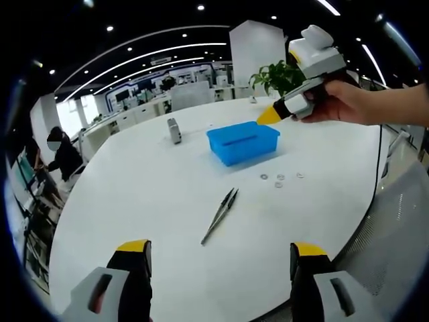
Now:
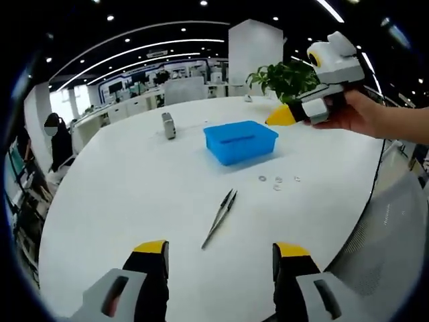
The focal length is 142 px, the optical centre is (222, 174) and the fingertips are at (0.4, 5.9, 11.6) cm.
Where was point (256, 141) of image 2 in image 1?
[258, 141]
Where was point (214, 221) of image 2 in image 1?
[213, 219]
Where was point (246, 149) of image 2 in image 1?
[248, 150]
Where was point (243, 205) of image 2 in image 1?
[245, 203]
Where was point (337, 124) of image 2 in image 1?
[325, 116]
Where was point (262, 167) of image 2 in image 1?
[264, 165]
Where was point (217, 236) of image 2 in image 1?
[218, 233]
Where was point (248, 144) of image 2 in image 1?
[250, 144]
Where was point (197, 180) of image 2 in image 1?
[201, 181]
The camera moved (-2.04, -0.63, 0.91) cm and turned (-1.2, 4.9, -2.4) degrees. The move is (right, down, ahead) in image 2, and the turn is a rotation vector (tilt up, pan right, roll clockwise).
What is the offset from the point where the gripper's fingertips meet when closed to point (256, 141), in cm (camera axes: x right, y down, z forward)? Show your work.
In image 1: (258, 141)
Lens distortion: small
Without the rotation = (258, 141) rotated by (1.2, -4.9, 2.4) degrees = (247, 140)
Disparity in x = 247 - 256 = -9 px, too small to triangulate
Depth ≈ 32.0 cm
Right of the camera ≈ 8.0 cm
Down from the camera ≈ -7.6 cm
Offset = (right, down, depth) - fingertips = (8.0, -7.6, 32.0) - (0.4, 5.9, 11.6) = (7.6, -13.5, 20.4) cm
Between the fingers? no
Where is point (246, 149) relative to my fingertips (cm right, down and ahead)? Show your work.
In image 1: (248, 150)
Lens distortion: small
Without the rotation = (248, 150) rotated by (1.2, -4.9, 2.4) degrees = (237, 148)
Disparity in x = 237 - 246 = -9 px, too small to triangulate
Depth ≈ 32.0 cm
Right of the camera = (x - centre x) * depth / focal length = (246 - 222) * 32.0 / 142 = 5.4 cm
Down from the camera = (y - centre y) * depth / focal length = (149 - 174) * 32.0 / 142 = -5.6 cm
Offset = (right, down, depth) - fingertips = (5.4, -5.6, 32.0) - (0.4, 5.9, 11.6) = (5.0, -11.5, 20.4) cm
Between the fingers? no
